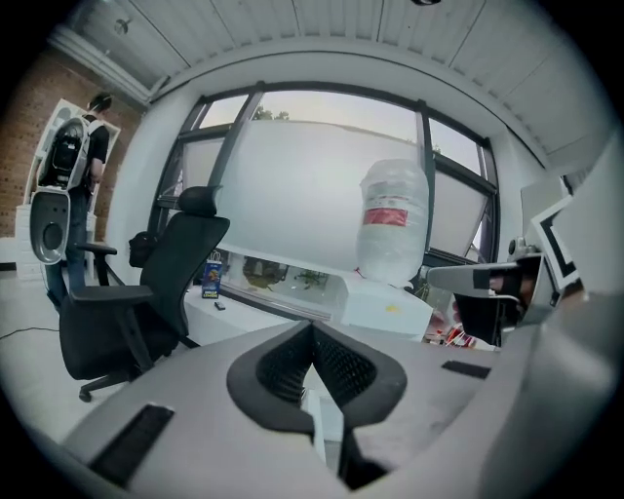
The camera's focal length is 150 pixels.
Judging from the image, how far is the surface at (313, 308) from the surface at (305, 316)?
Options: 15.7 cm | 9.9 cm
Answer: 9.9 cm
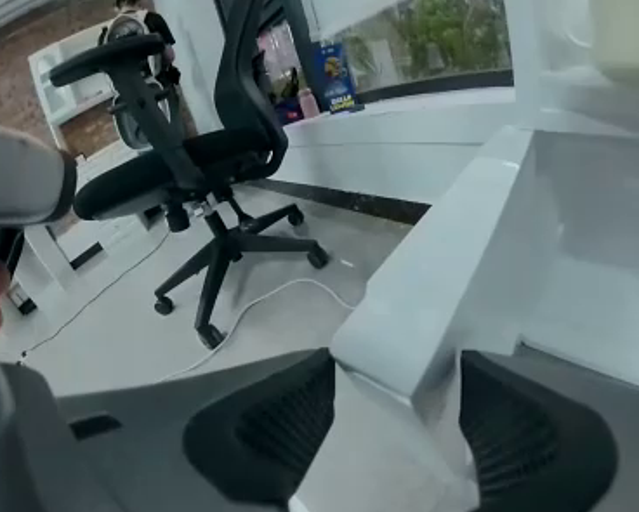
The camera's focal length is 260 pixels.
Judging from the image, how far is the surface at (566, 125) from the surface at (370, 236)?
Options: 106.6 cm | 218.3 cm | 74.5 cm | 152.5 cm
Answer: 74.5 cm
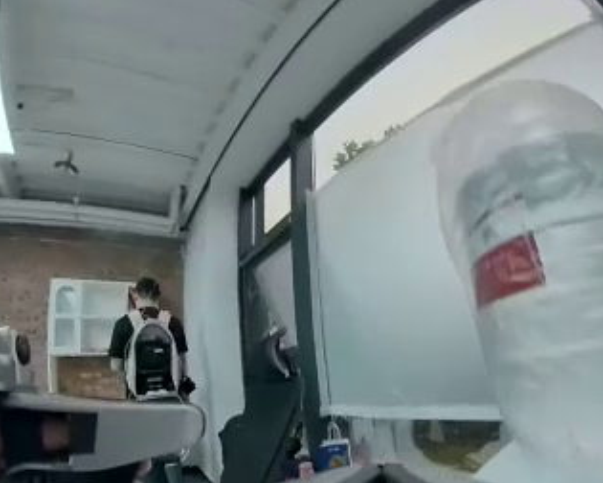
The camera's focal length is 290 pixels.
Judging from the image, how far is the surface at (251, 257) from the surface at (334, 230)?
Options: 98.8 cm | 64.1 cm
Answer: 98.8 cm
